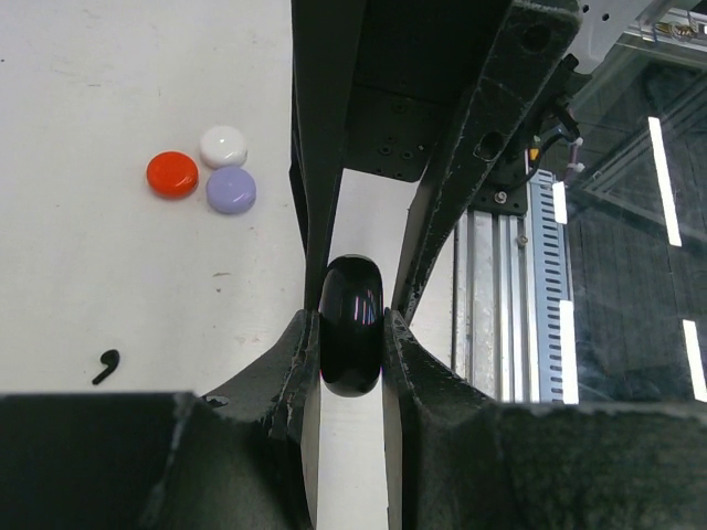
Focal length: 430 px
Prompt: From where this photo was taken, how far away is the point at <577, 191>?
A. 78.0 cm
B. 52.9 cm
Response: B. 52.9 cm

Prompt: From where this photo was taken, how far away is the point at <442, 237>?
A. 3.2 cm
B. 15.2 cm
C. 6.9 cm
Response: B. 15.2 cm

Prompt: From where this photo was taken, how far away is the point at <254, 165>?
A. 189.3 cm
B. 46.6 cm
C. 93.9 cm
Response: B. 46.6 cm

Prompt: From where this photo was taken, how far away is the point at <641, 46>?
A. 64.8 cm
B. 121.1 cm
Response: A. 64.8 cm

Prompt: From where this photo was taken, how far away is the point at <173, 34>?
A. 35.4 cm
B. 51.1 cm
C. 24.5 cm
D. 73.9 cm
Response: B. 51.1 cm

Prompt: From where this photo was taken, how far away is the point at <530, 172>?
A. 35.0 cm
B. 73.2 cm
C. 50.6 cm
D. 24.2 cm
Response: C. 50.6 cm

